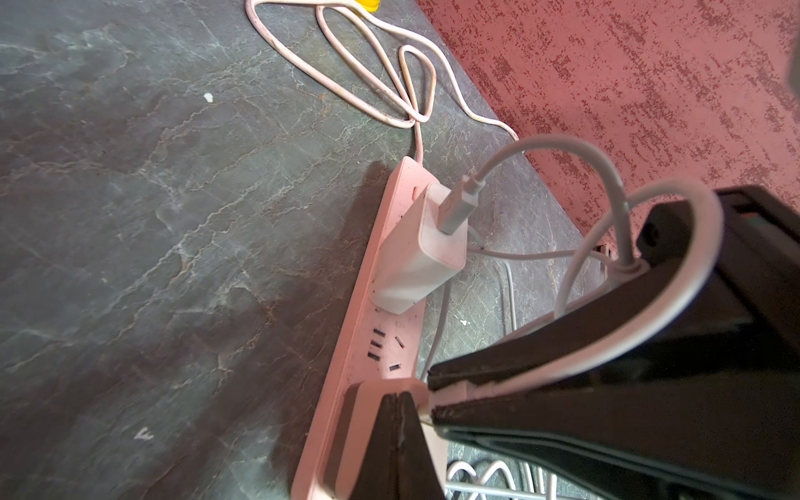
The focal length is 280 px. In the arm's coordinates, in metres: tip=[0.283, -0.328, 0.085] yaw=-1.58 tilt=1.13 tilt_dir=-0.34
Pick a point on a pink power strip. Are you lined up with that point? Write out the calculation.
Pink power strip: pixel (380, 346)
Going straight down, the gripper lands at: (354, 412)
Error right in the picture ≈ 0.022 m
Error up in the picture ≈ 0.031 m
Picture right, in the arm's axes = (cos(yaw), sin(yaw)) = (cos(-1.58), sin(-1.58)) = (-0.009, -1.000)
Picture up, in the arm's axes = (-sin(yaw), cos(yaw)) = (1.000, -0.009)
Move = error right × picture right + error up × picture up = 0.022 × (-0.009, -1.000) + 0.031 × (1.000, -0.009) = (0.031, -0.022) m
Target = tip + move = (0.283, -0.328) + (0.031, -0.022) = (0.314, -0.350) m
Length of the move = √(0.031² + (-0.022)²) = 0.038 m
Lined up (within 0.02 m)? 0.038 ≥ 0.02, so no
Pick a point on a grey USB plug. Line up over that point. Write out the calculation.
Grey USB plug: pixel (455, 207)
Going straight down, the gripper lands at: (354, 412)
Error right in the picture ≈ 0.012 m
Error up in the picture ≈ 0.070 m
Picture right, in the arm's axes = (cos(yaw), sin(yaw)) = (cos(-1.58), sin(-1.58)) = (-0.009, -1.000)
Picture up, in the arm's axes = (-sin(yaw), cos(yaw)) = (1.000, -0.009)
Move = error right × picture right + error up × picture up = 0.012 × (-0.009, -1.000) + 0.070 × (1.000, -0.009) = (0.070, -0.013) m
Target = tip + move = (0.283, -0.328) + (0.070, -0.013) = (0.353, -0.341) m
Length of the move = √(0.070² + (-0.013)²) = 0.071 m
Lined up before the move (within 0.02 m)? 0.071 ≥ 0.02, so no
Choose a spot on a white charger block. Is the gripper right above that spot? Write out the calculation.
White charger block: pixel (415, 259)
Going straight down, the gripper lands at: (354, 412)
Error right in the picture ≈ 0.007 m
Error up in the picture ≈ 0.055 m
Picture right, in the arm's axes = (cos(yaw), sin(yaw)) = (cos(-1.58), sin(-1.58)) = (-0.009, -1.000)
Picture up, in the arm's axes = (-sin(yaw), cos(yaw)) = (1.000, -0.009)
Move = error right × picture right + error up × picture up = 0.007 × (-0.009, -1.000) + 0.055 × (1.000, -0.009) = (0.055, -0.007) m
Target = tip + move = (0.283, -0.328) + (0.055, -0.007) = (0.338, -0.335) m
Length of the move = √(0.055² + (-0.007)²) = 0.055 m
Lined up (within 0.02 m)? 0.055 ≥ 0.02, so no
